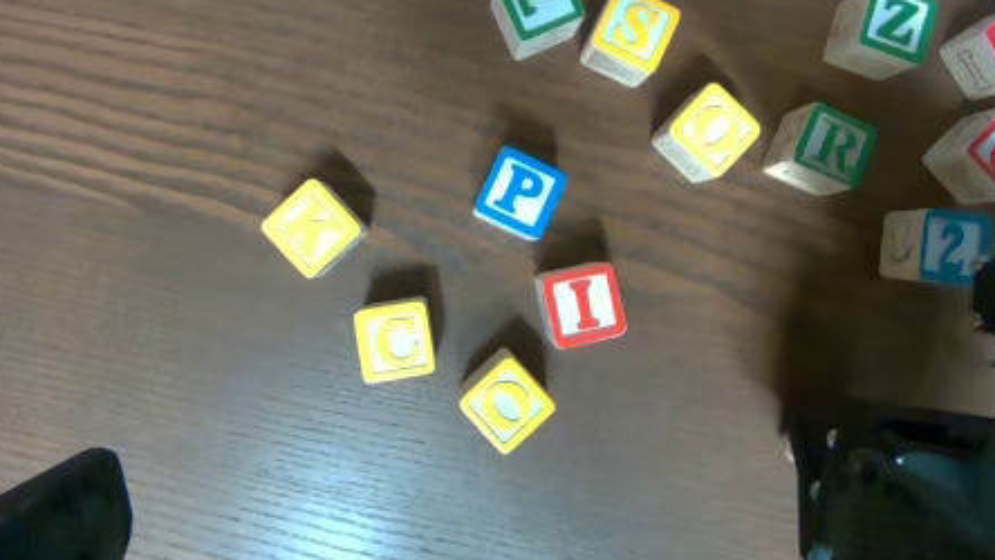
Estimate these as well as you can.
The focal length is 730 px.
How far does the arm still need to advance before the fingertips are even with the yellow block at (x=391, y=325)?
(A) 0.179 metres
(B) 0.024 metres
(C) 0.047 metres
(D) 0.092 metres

(A)

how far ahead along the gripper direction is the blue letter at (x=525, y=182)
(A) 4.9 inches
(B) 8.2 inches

(B)

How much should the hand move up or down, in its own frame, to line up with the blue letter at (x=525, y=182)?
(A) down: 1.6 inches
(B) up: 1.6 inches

(A)

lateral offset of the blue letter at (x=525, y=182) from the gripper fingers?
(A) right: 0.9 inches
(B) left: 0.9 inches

(A)

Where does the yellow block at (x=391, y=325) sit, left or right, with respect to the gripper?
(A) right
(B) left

(B)

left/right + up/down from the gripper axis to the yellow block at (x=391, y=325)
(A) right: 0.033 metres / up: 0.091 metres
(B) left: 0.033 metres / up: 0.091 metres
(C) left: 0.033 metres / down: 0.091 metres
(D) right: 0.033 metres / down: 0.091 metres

(C)

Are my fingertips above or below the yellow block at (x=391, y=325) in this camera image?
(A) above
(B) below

(B)

